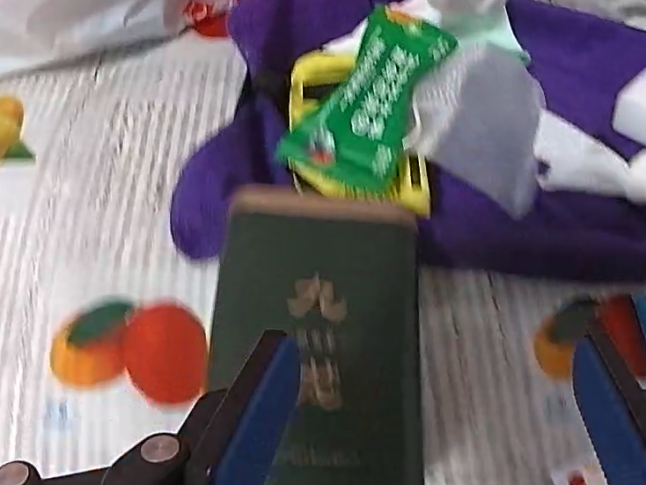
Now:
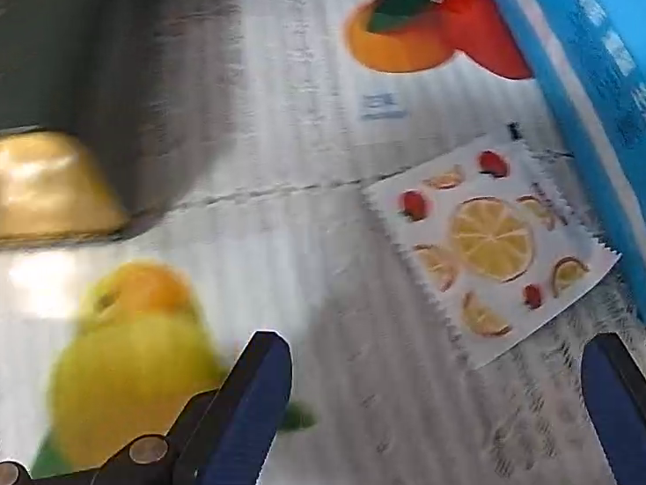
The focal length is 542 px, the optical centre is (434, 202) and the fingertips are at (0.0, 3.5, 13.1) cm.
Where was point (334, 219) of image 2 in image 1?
out of view
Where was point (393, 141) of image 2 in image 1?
[565, 437]
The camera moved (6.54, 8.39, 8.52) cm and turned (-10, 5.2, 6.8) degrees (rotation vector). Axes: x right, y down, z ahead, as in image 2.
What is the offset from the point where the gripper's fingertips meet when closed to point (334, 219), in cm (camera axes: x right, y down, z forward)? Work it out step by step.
Same point in image 1: out of view, so can't triangulate
Depth by eye: about 16.2 cm
Right of the camera = (x - centre x) * depth / focal length = (334 - 434) * 16.2 / 542 = -3.0 cm
Down from the camera = (y - centre y) * depth / focal length = (219 - 202) * 16.2 / 542 = 0.5 cm
Offset = (right, down, depth) - fingertips = (-3.0, 0.5, 16.2) - (0.0, 3.5, 13.1) = (-3.0, -3.0, 3.1) cm
If I closed now, would that point be between the fingertips? no
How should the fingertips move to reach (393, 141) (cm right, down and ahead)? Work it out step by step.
Same point in image 1: (565, 437)
Lens distortion: too large to triangulate
Depth by eye: about 18.0 cm
Right of the camera = (x - centre x) * depth / focal length = (393 - 434) * 18.0 / 542 = -1.4 cm
Down from the camera = (y - centre y) * depth / focal length = (141 - 202) * 18.0 / 542 = -2.0 cm
Offset = (right, down, depth) - fingertips = (-1.4, -2.0, 18.0) - (0.0, 3.5, 13.1) = (-1.4, -5.5, 4.9) cm
If I closed now, would that point be between the fingertips? no
